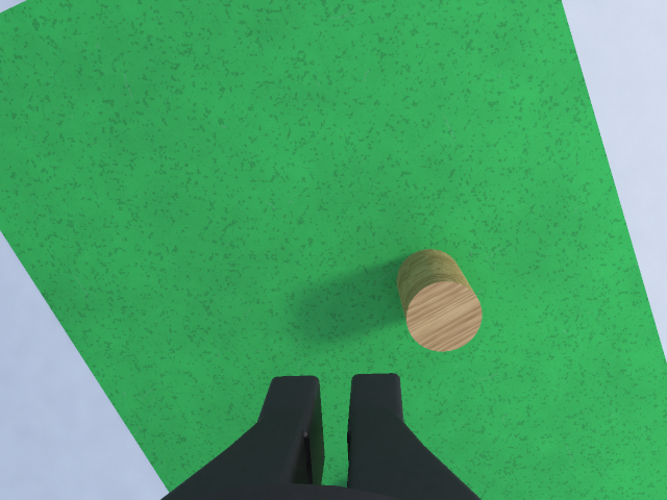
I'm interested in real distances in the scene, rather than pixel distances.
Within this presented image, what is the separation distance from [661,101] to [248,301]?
10.96 inches

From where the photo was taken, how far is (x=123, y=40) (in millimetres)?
323

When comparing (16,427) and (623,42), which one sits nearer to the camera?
(623,42)

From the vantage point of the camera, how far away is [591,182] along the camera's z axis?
1.121 ft

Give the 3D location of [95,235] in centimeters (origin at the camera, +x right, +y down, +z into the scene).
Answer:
(-14.5, -0.9, 35.7)

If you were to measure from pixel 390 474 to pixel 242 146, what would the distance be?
0.925 feet

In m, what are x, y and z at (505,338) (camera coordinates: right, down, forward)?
(0.114, 0.058, 0.373)

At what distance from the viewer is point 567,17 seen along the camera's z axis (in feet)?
1.033

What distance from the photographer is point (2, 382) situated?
38.8cm

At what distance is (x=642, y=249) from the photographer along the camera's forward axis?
1.162 ft

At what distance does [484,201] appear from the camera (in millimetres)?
346

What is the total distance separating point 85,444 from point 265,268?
180mm

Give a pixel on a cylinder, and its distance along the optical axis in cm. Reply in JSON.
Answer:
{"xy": [438, 301], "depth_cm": 30.3}

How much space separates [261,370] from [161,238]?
108 mm

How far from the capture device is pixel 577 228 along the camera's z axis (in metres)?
0.350

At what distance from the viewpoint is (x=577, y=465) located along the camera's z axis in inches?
15.82

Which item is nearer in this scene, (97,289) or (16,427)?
(97,289)
